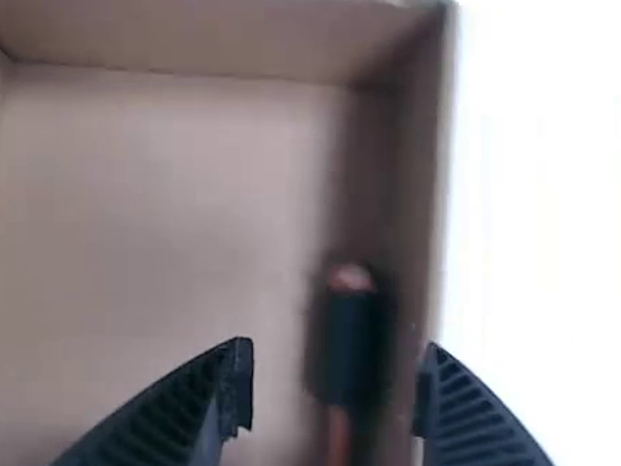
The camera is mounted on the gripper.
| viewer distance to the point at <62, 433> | 0.204m |
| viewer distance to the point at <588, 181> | 0.228m |
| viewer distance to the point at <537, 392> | 0.215m |
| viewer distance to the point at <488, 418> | 0.107m |
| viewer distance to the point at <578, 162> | 0.229m |
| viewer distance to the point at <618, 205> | 0.227m |
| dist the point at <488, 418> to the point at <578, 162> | 0.149m |
